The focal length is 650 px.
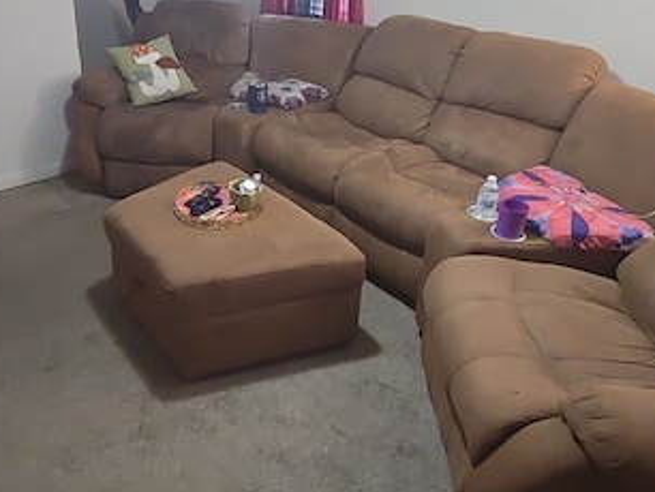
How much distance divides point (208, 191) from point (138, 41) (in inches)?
79.8

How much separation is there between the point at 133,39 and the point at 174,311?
262 centimetres

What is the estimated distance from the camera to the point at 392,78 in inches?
124

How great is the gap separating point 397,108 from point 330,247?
1.20 meters

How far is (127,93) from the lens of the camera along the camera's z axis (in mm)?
3278

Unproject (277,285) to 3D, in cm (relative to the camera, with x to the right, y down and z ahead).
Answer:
(-16, 12, 202)

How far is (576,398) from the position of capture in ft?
4.21

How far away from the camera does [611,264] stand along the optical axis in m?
2.17

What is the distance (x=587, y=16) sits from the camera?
2.83m

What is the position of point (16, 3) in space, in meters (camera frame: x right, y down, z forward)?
(-1.57, -1.22, 3.04)

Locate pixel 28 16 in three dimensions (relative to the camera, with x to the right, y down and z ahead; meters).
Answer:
(-1.53, -1.18, 3.11)

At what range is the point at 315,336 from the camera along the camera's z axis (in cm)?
221

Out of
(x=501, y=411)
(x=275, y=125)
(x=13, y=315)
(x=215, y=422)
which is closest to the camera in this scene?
(x=501, y=411)

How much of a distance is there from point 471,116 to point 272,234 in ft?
3.86

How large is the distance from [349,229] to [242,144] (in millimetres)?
742

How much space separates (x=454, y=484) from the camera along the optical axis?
1579 mm

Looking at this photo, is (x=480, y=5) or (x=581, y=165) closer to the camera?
(x=581, y=165)

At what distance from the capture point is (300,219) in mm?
2272

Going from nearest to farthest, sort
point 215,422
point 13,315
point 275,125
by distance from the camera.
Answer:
point 215,422 < point 13,315 < point 275,125

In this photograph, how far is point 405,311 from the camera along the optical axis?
8.42 ft

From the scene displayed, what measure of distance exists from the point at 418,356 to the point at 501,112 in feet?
3.73

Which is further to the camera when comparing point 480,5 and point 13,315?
point 480,5
